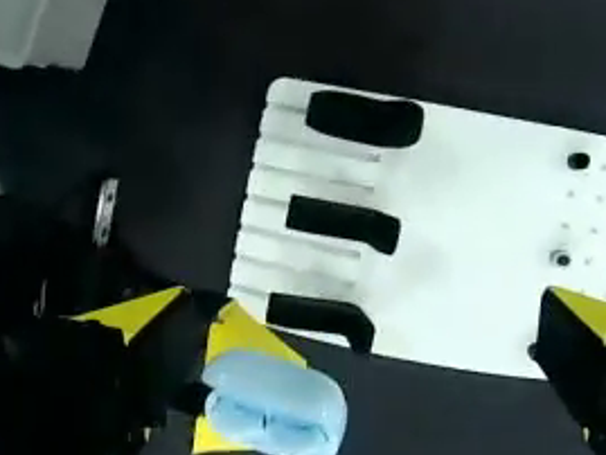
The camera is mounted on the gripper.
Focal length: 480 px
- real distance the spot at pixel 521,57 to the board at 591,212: 4.3 in
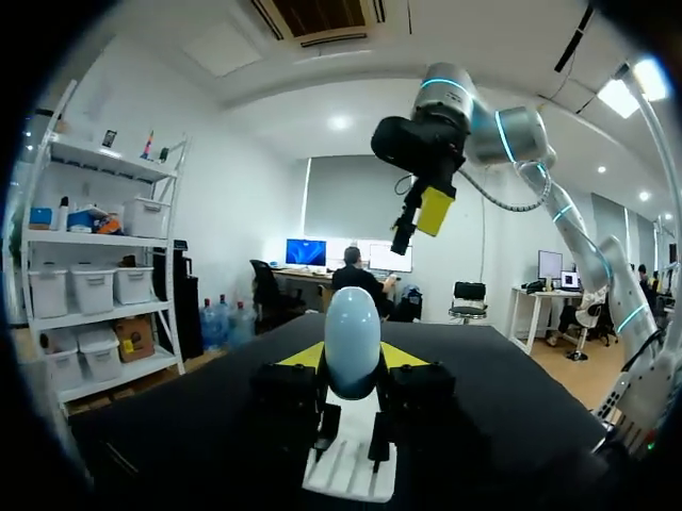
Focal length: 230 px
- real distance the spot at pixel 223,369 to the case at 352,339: 14.2 in
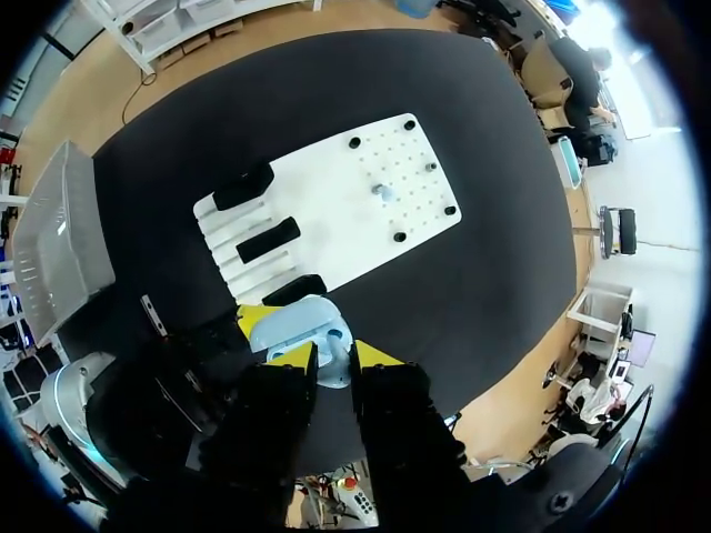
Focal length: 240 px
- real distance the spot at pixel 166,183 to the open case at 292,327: 10.2 in
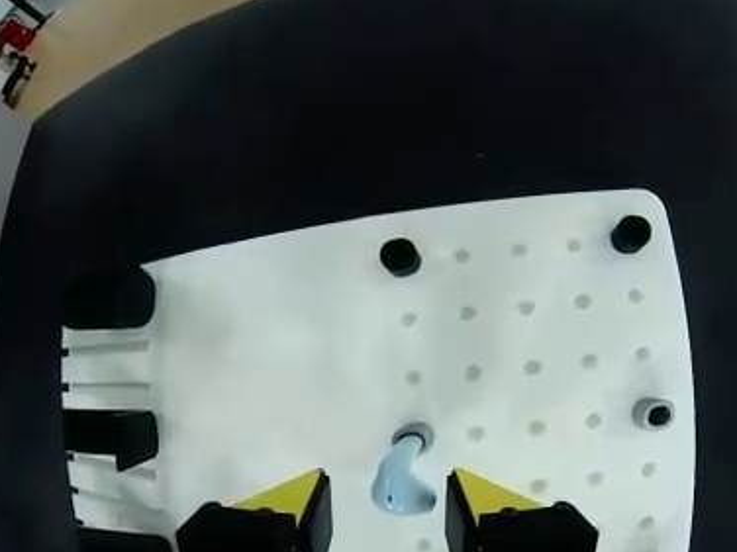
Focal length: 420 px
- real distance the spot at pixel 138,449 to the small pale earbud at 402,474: 4.3 in
